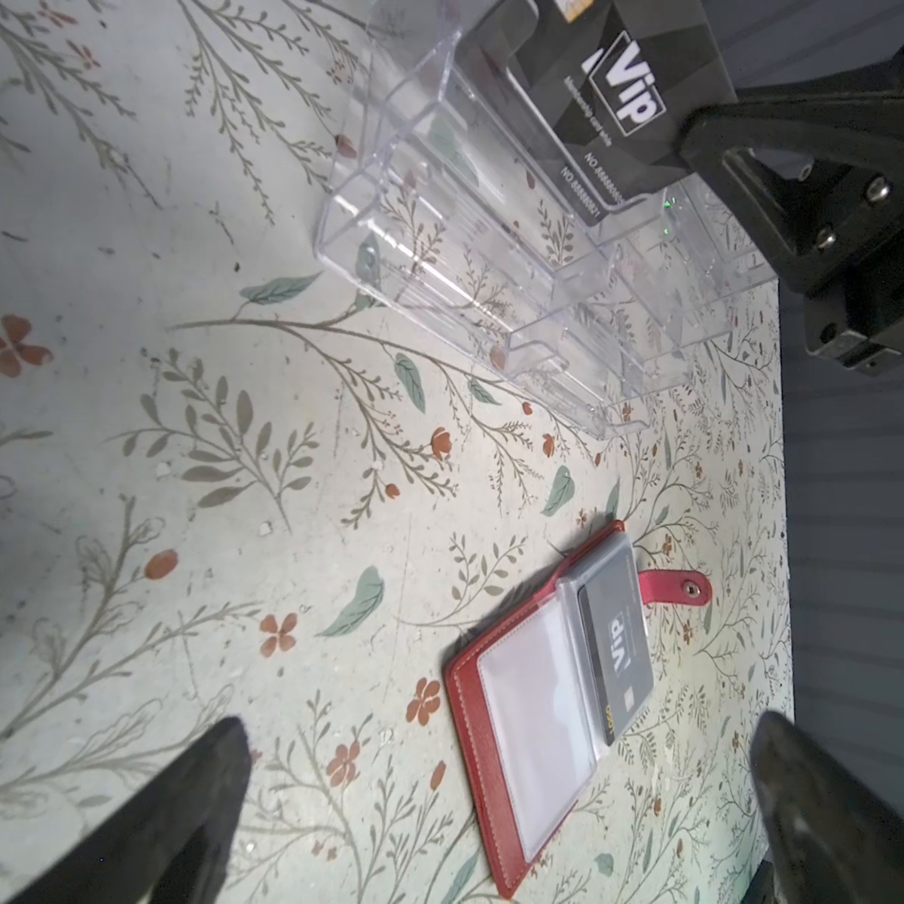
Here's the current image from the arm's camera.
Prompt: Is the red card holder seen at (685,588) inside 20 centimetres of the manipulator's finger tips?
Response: No.

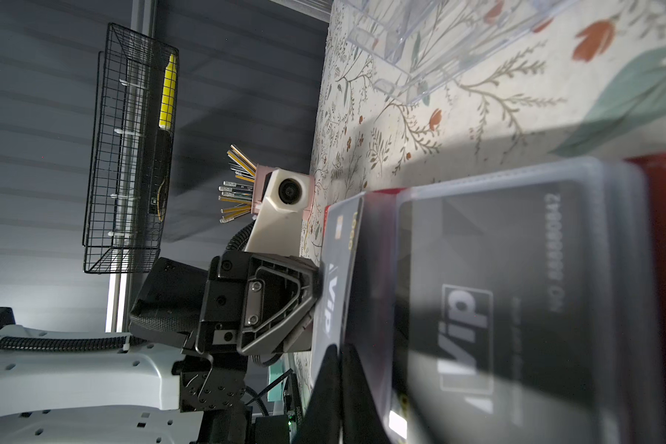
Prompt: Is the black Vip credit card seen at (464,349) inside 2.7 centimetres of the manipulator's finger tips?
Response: No.

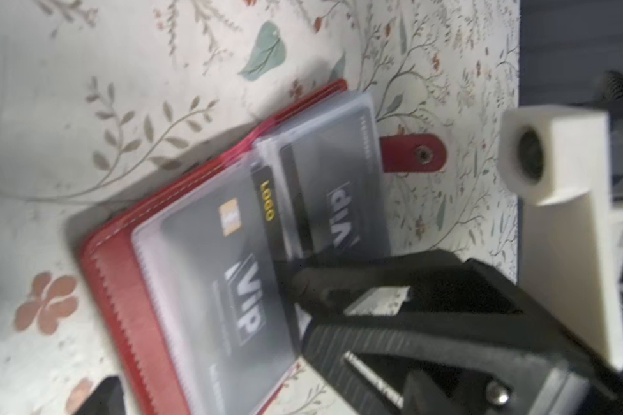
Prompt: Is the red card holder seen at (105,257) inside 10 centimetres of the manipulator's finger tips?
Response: Yes.

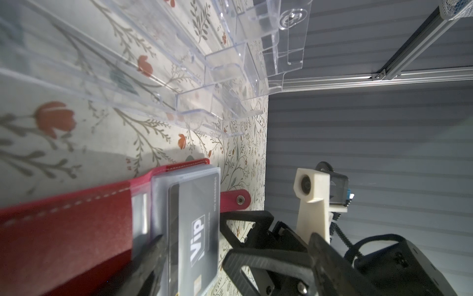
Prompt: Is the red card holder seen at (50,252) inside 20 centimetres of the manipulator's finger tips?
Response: Yes.

